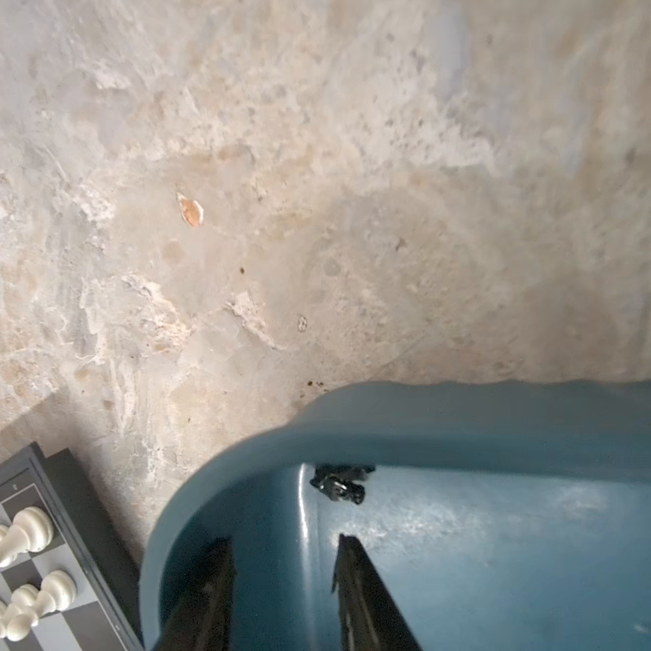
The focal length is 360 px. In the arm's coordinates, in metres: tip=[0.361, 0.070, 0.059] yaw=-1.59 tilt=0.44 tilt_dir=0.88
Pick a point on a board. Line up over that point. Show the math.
Board: pixel (91, 627)
Spot straight below the gripper: (315, 485)
Offset right in the picture ≈ -0.099 m
Offset up in the picture ≈ -0.077 m
Picture right, in the arm's axes = (cos(yaw), sin(yaw)) = (cos(-1.59), sin(-1.59)) = (-0.019, -1.000)
Picture up, in the arm's axes = (-sin(yaw), cos(yaw)) = (1.000, -0.019)
Move = offset right * picture right + offset up * picture up = -0.099 * (-0.019, -1.000) + (-0.077) * (1.000, -0.019) = (-0.075, 0.100) m
New position = tip + move = (0.361, 0.070) + (-0.075, 0.100) = (0.286, 0.170) m
Length of the move = sqrt((-0.075)^2 + 0.100^2) = 0.125 m
Lined up before the move (within 0.02 m)? 0.125 >= 0.02, so no
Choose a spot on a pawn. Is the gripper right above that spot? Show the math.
Pawn: pixel (33, 604)
Spot straight below the gripper: (315, 485)
Offset right in the picture ≈ -0.122 m
Offset up in the picture ≈ -0.065 m
Picture right, in the arm's axes = (cos(yaw), sin(yaw)) = (cos(-1.59), sin(-1.59)) = (-0.019, -1.000)
Picture up, in the arm's axes = (-sin(yaw), cos(yaw)) = (1.000, -0.019)
Move = offset right * picture right + offset up * picture up = -0.122 * (-0.019, -1.000) + (-0.065) * (1.000, -0.019) = (-0.063, 0.123) m
New position = tip + move = (0.361, 0.070) + (-0.063, 0.123) = (0.298, 0.193) m
Length of the move = sqrt((-0.063)^2 + 0.123^2) = 0.138 m
Lined up (within 0.02 m)? 0.138 >= 0.02, so no
